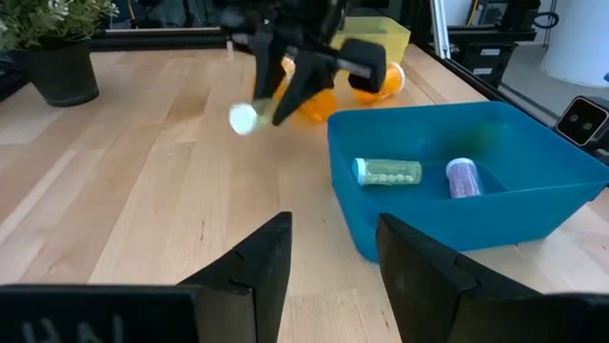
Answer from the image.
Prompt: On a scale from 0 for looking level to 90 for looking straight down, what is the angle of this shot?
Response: 38°.

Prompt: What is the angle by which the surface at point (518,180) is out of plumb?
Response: 5°.

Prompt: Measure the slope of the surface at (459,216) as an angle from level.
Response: 84°.

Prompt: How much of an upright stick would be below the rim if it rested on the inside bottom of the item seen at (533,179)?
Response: 6.8 centimetres.

